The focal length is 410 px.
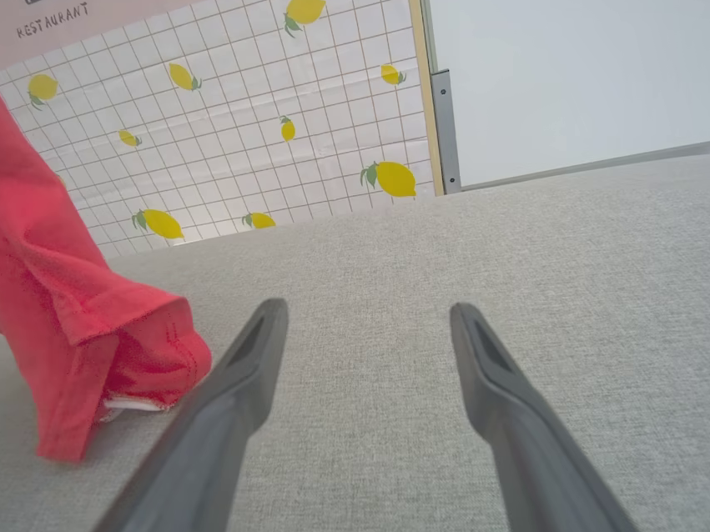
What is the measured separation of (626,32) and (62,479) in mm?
1197

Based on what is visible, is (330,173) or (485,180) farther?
(485,180)

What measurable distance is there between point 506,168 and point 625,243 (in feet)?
2.82

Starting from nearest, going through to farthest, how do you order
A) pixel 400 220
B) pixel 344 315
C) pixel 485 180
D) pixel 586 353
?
pixel 586 353, pixel 344 315, pixel 400 220, pixel 485 180

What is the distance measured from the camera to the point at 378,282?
29.8 cm

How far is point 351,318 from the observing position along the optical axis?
0.27m

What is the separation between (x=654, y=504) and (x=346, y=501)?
0.12 metres

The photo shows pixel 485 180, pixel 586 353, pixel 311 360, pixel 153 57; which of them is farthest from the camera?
pixel 485 180

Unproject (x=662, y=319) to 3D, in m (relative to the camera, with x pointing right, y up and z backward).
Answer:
(0.165, -0.029, -0.217)

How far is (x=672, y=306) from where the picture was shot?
0.22 meters

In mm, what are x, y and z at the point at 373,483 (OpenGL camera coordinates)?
(8, -94, -175)

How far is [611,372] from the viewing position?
0.20 meters

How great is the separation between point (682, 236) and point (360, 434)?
0.25 meters

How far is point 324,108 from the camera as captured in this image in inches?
33.75

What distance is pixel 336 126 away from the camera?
2.868 feet

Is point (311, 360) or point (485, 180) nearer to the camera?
point (311, 360)

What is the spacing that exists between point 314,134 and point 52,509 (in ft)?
2.63

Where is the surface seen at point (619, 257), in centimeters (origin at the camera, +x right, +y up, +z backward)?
(17.3, 0.6, -26.8)

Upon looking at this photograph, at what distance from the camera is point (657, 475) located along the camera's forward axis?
0.15 meters

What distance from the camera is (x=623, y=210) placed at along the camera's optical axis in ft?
1.05

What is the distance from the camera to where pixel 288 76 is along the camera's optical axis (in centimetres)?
82.8

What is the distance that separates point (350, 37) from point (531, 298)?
712 millimetres
